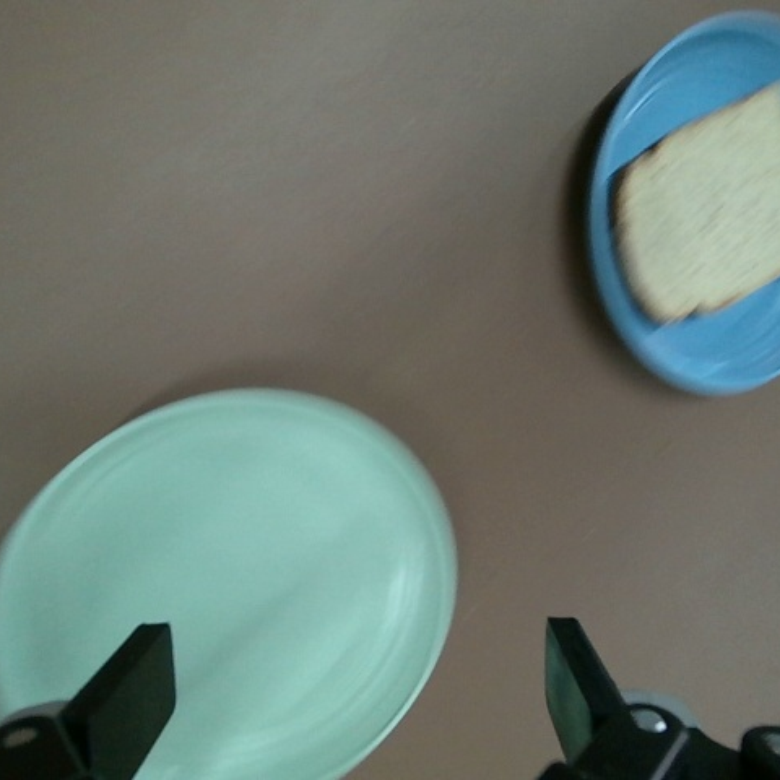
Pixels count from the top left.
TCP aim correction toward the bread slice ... right 18 cm, then up 15 cm
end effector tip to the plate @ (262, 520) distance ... 14 cm
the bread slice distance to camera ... 34 cm
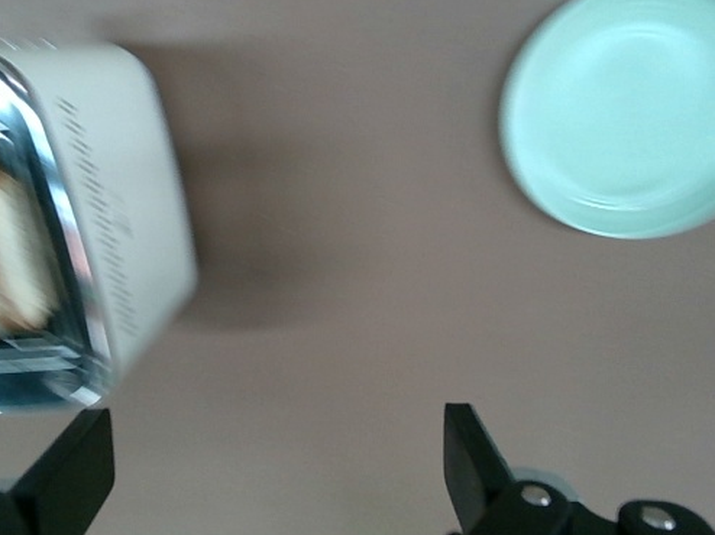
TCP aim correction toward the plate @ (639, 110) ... right 26 cm, then up 11 cm
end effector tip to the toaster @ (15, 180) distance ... 26 cm
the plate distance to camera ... 44 cm
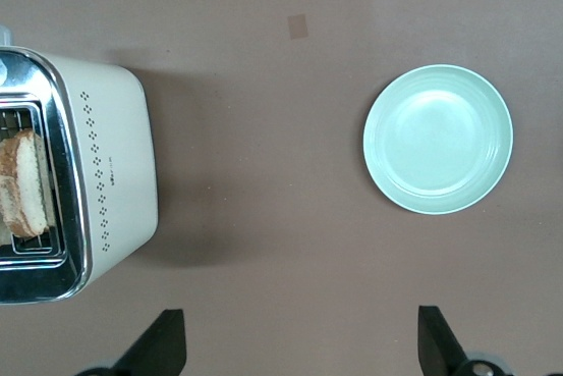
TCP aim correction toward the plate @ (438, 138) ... right 16 cm, then up 7 cm
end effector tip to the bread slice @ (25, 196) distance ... 34 cm
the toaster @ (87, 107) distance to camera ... 39 cm
